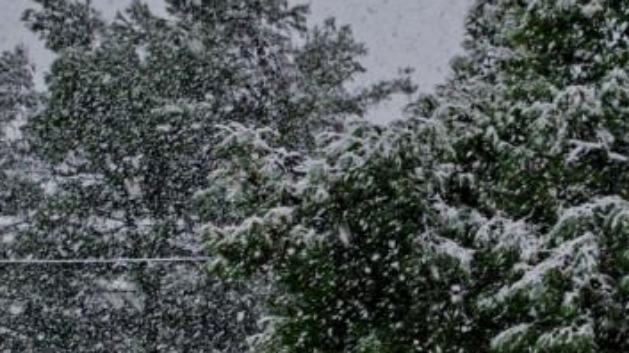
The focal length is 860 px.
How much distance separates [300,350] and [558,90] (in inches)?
150

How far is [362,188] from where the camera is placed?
8.30m

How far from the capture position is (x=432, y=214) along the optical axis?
27.6 feet

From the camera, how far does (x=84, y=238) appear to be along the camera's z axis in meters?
18.0

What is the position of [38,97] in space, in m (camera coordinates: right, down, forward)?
(-5.90, -1.68, 20.11)

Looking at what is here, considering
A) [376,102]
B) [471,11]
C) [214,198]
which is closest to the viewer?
[471,11]

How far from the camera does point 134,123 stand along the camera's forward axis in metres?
17.5

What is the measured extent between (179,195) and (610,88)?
445 inches

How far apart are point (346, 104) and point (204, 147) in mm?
2836

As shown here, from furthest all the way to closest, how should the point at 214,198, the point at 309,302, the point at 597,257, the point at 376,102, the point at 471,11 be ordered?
the point at 376,102
the point at 214,198
the point at 471,11
the point at 309,302
the point at 597,257

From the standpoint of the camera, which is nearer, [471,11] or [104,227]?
[471,11]

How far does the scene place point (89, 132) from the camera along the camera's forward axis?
57.2 feet

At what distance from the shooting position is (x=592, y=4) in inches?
334

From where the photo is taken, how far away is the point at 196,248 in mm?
17828

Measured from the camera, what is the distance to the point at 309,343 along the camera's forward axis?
900 centimetres

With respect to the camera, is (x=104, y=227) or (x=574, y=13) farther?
(x=104, y=227)

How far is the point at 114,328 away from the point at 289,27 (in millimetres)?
7400

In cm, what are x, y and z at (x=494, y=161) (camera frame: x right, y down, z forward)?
(193, -17, 916)

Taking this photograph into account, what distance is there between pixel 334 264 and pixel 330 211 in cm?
53

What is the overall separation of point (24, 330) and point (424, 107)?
41.8 feet

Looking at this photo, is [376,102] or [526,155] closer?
[526,155]

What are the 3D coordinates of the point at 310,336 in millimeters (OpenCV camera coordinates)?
(-33, 1654, 8984)

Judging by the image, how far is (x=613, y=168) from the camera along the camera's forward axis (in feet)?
27.9
